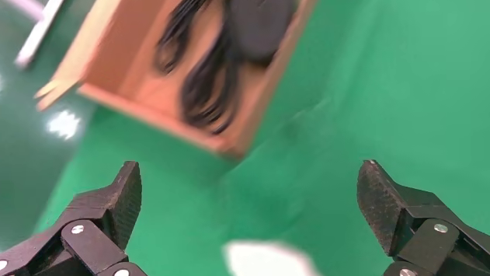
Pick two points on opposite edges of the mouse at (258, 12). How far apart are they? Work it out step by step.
True size ≈ 6.3 cm
Edge pixels: (230, 12), (294, 12)
Size in pixels = 294 - 230 = 64 px
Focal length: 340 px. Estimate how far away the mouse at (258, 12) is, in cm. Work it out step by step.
Distance from the camera = focal length * true size / size in pixels = 340 * 6.3 / 64 = 33.5 cm
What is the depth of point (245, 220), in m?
0.31
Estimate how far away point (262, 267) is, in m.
0.29
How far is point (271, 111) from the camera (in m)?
0.32
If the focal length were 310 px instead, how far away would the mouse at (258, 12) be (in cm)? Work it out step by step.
Distance from the camera = focal length * true size / size in pixels = 310 * 6.3 / 64 = 30.5 cm
